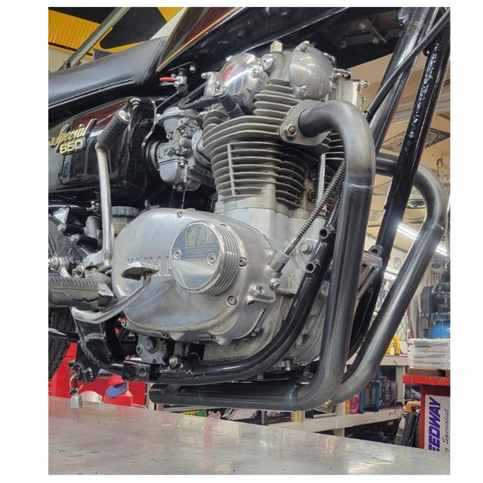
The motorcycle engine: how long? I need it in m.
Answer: That's around 0.58 m.
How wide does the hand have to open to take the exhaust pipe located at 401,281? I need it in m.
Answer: I'd put it at 0.04 m.
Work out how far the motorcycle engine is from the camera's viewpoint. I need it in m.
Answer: Maybe 1.48 m.
